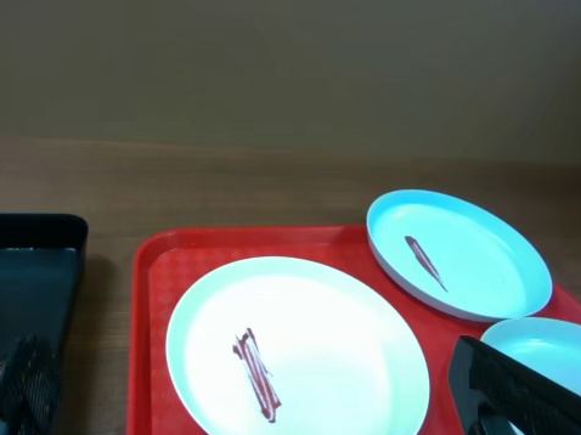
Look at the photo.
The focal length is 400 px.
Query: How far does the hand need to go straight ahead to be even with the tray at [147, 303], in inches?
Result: approximately 7.3 in
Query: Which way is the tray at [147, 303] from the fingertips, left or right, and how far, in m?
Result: left 0.087 m
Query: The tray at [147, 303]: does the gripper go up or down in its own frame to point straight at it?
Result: down
